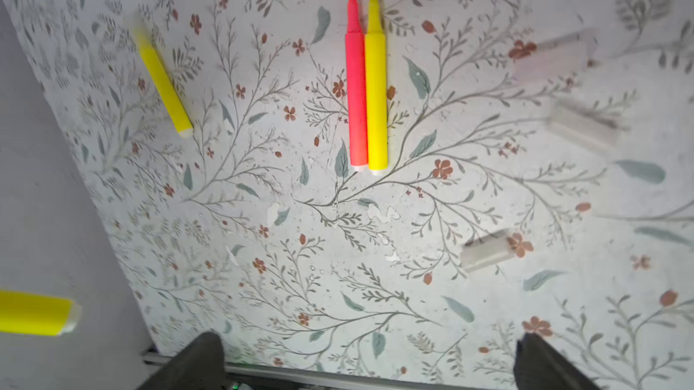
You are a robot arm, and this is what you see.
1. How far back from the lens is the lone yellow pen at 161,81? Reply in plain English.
I'd estimate 0.336 m.
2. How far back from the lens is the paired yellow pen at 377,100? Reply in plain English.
I'd estimate 0.228 m.
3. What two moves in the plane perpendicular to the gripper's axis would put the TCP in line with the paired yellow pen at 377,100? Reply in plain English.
You'd move 0.007 m to the right and 0.032 m up.
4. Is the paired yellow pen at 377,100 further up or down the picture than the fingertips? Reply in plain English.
In the picture, the paired yellow pen at 377,100 appears further up.
